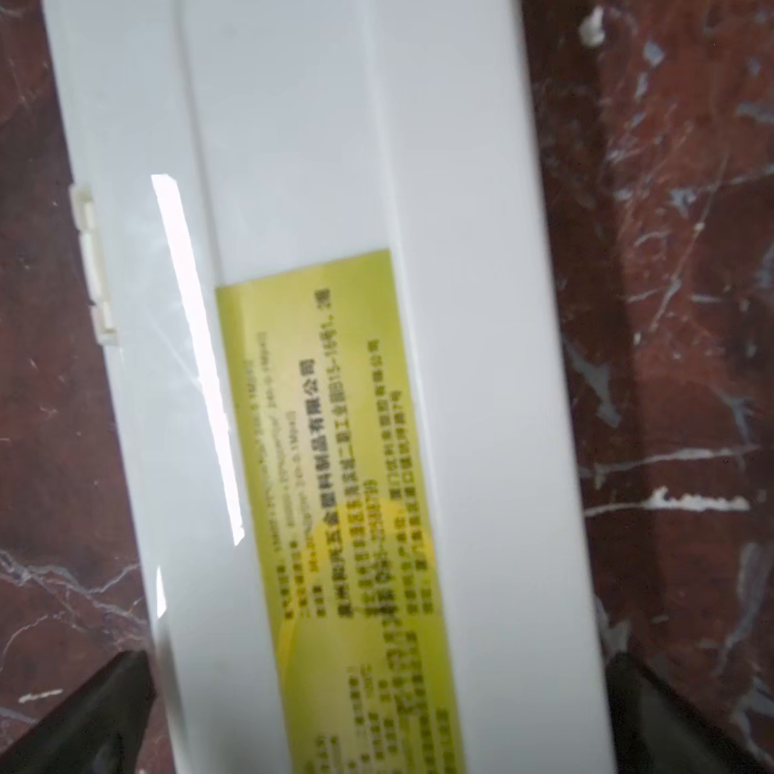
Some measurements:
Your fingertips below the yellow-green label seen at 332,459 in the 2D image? yes
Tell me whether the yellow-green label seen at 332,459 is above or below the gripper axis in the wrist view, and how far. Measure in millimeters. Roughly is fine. up: 48
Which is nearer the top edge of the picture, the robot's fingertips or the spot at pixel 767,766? the robot's fingertips
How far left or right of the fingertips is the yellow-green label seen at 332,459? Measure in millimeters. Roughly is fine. left: 7
